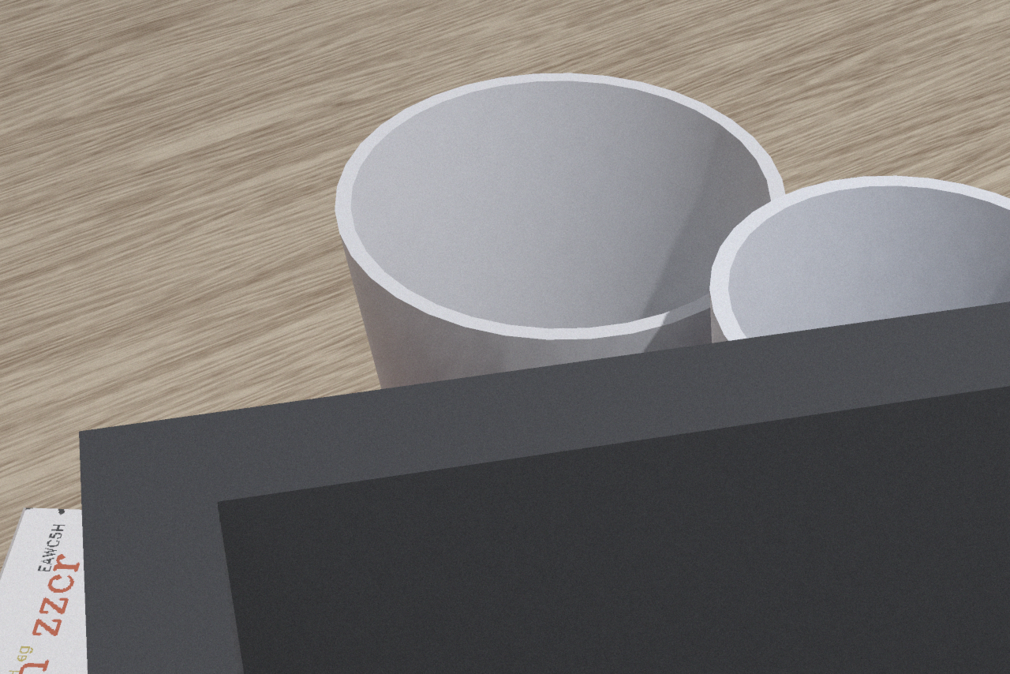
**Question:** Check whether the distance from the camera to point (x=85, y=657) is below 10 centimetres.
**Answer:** No.

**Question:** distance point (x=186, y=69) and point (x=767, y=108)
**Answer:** 57.4 centimetres.

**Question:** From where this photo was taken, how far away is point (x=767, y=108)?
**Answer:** 180.4 centimetres.

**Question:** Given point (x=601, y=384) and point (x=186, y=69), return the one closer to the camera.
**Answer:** Point (x=601, y=384).

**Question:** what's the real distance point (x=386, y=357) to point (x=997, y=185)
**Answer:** 143.3 centimetres.

